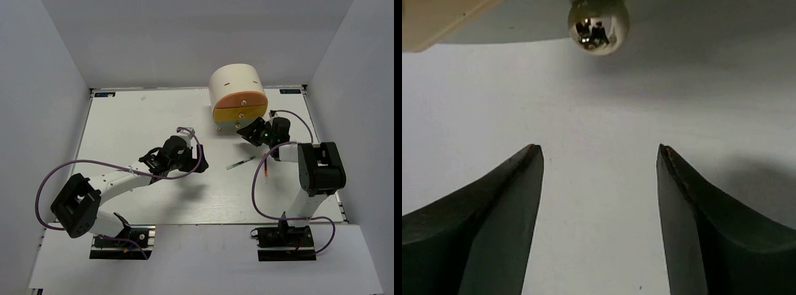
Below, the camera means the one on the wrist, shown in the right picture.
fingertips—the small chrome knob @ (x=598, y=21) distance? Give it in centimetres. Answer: 4.8
